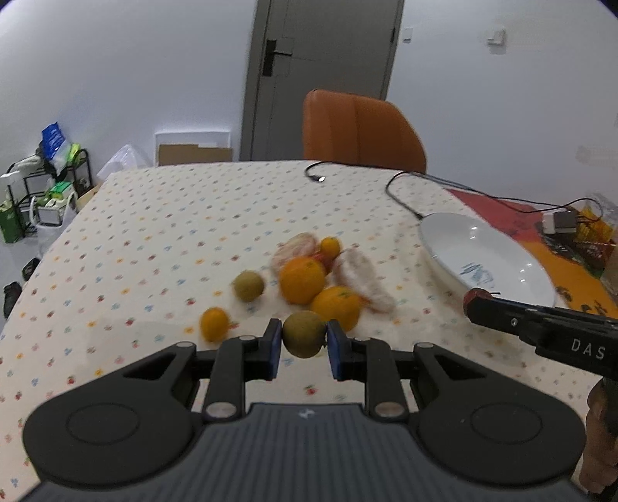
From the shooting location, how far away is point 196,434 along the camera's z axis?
1.99 inches

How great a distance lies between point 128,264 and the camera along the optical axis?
0.252 m

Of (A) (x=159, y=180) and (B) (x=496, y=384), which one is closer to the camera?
(B) (x=496, y=384)

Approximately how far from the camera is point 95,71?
1.035 metres

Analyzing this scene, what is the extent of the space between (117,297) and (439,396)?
0.834 feet

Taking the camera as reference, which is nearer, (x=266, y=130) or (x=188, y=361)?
(x=188, y=361)

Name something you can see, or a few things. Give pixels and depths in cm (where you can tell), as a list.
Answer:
- desk [155,239]: 29.1 cm
- brownish-green round fruit [304,334]: 13.3 cm
- white plate [483,255]: 35.7 cm
- dark red fruit [478,294]

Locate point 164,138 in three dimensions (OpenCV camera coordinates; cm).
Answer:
(-82.2, -69.4, 141.5)

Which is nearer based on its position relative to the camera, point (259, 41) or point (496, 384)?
point (496, 384)

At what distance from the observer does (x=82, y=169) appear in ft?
4.295

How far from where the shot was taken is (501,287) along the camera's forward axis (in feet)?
1.001

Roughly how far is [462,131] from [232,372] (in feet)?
4.518

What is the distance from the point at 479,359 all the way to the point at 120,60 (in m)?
1.891

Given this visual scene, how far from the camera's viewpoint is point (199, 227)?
0.323 meters

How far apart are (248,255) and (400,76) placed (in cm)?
170.5

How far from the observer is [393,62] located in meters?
1.457

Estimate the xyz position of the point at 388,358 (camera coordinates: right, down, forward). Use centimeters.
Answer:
(2.7, 3.3, 8.8)

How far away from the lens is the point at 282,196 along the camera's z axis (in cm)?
41.9
